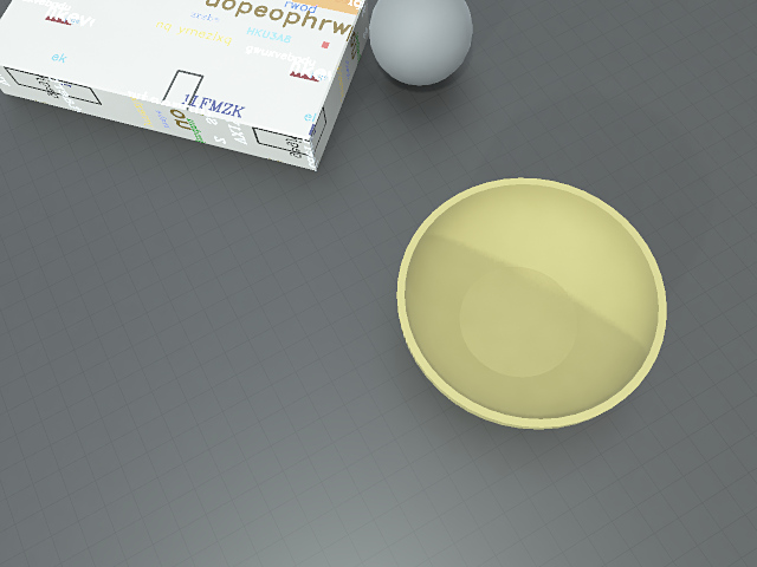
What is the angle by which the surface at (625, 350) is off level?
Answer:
approx. 52°
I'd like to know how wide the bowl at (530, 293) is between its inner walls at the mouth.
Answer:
approx. 8 cm
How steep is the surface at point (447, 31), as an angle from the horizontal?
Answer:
approx. 50°
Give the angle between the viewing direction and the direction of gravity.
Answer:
approx. 22°
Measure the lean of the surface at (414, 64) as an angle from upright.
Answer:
approx. 12°
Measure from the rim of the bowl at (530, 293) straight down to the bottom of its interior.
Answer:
approx. 3 cm
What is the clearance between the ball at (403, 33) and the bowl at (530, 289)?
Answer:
approx. 6 cm
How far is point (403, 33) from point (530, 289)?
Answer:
approx. 11 cm
